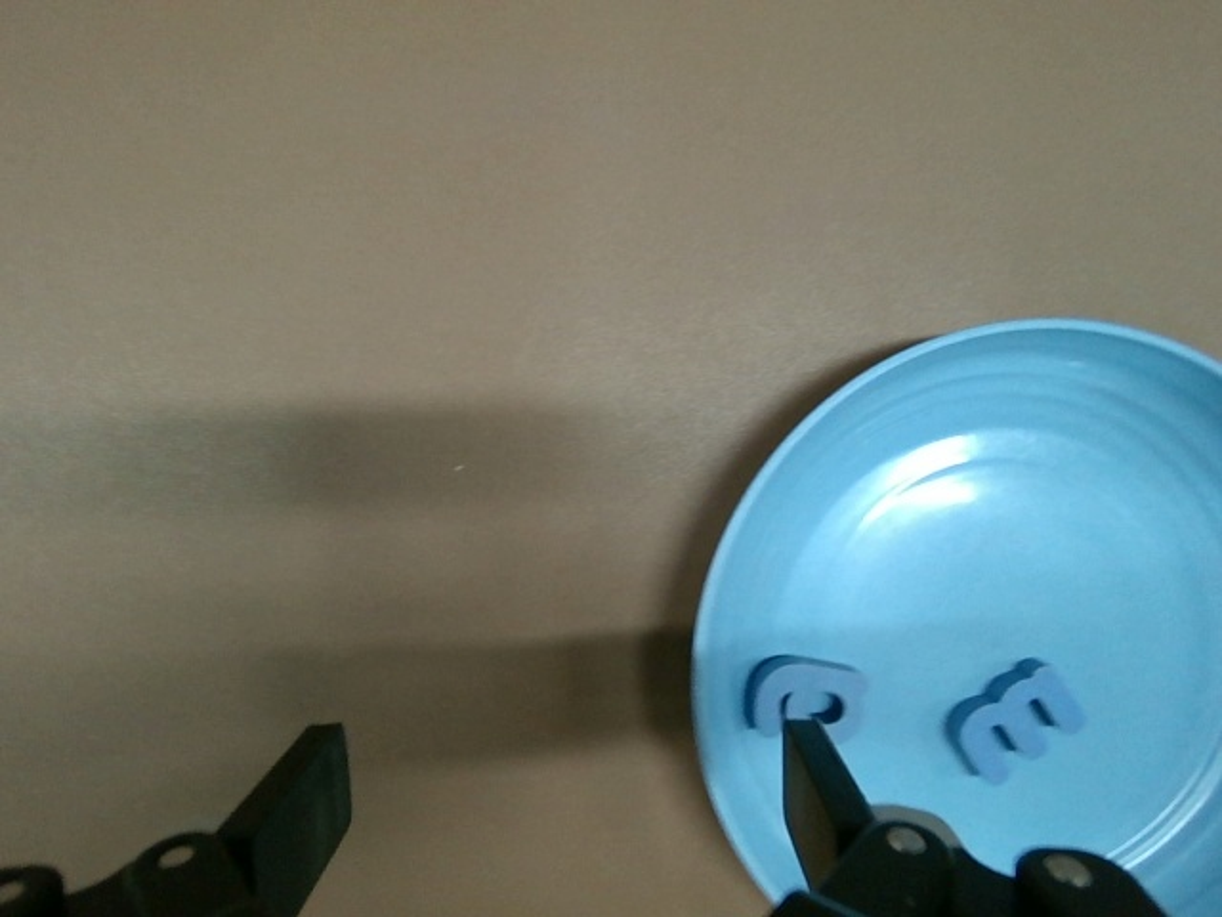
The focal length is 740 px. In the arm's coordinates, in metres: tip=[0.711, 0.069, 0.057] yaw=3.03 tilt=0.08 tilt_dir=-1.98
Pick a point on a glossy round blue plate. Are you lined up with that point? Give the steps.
Glossy round blue plate: at (999, 501)
Going straight down, the gripper lands at: (572, 654)
Offset right in the picture ≈ 0.129 m
Offset up in the picture ≈ 0.044 m
Picture right, in the arm's axes = (cos(yaw), sin(yaw)) = (cos(3.03), sin(3.03)) = (-0.994, 0.111)
Picture up, in the arm's axes = (-sin(yaw), cos(yaw)) = (-0.111, -0.994)
Move = offset right · picture right + offset up · picture up = 0.129 · (-0.994, 0.111) + 0.044 · (-0.111, -0.994) = (-0.133, -0.029) m
New position = tip + move = (0.711, 0.069) + (-0.133, -0.029) = (0.578, 0.040) m
Length of the move = √((-0.133)² + (-0.029)²) = 0.136 m
Lined up (within 0.02 m)? 0.136 ≥ 0.02, so no
